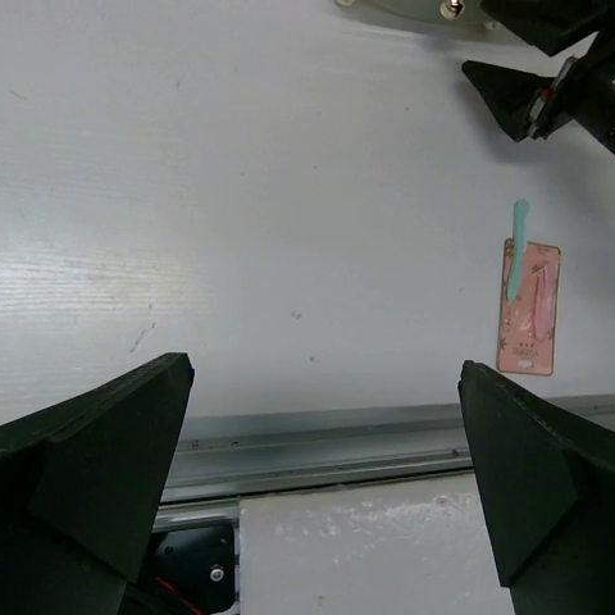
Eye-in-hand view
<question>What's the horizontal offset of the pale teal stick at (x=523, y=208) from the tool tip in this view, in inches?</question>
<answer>right by 7.4 inches</answer>
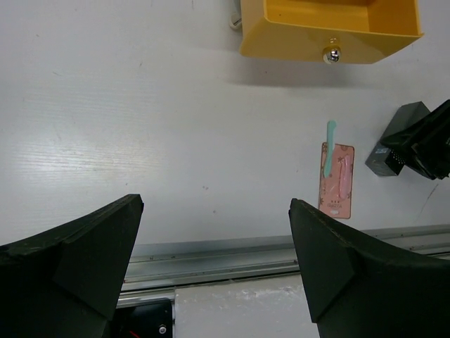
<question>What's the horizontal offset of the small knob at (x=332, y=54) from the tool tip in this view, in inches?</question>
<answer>right by 5.4 inches</answer>
